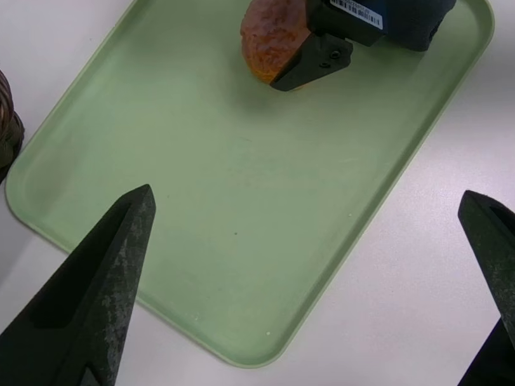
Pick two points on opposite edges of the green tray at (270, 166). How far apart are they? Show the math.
Physical size: about 27.4 cm
Opposite edges: (121, 20), (383, 198)
Size in pixels = sqrt((383 - 121)^2 + (198 - 20)^2) = 317 px
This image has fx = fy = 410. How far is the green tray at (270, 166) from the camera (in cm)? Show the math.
Distance = focal length * physical size / size in pixels = 410 * 27.4 / 317 = 35.4 cm
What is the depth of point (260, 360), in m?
0.341
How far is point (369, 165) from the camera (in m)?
0.353
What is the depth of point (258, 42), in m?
0.307
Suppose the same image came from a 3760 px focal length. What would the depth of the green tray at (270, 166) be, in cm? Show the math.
Distance = focal length * physical size / size in pixels = 3760 * 27.4 / 317 = 325.0 cm
